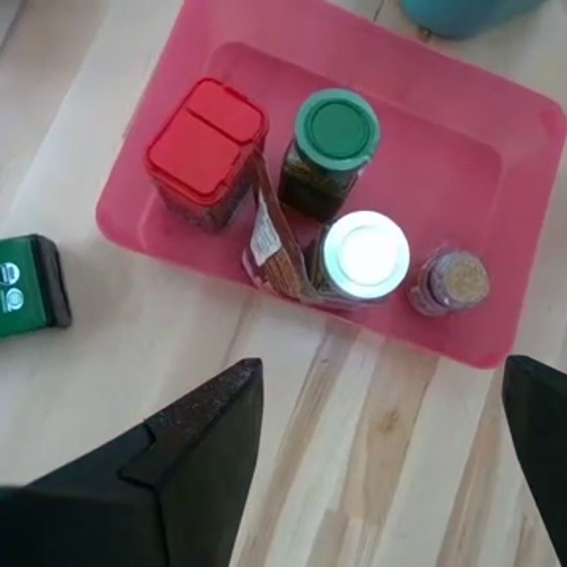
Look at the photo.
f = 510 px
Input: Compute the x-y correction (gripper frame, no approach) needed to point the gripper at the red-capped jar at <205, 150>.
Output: To center the red-capped jar at <205, 150> on the tool axis, the gripper moves 0.082m left and 0.032m up.
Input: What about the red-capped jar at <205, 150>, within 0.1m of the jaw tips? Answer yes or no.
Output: no
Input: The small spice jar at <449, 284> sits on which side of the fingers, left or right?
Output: The small spice jar at <449, 284> is positioned to the gripper's right.
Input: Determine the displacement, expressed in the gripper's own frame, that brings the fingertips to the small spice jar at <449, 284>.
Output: In the end effector's own frame, reaching the small spice jar at <449, 284> takes a move of 0.057m right, 0.050m down and 0.202m forward.
